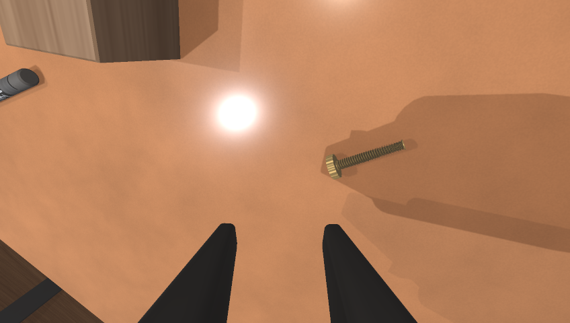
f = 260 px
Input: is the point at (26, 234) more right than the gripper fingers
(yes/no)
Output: No.
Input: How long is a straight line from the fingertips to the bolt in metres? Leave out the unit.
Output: 0.046
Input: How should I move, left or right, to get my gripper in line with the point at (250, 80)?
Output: left
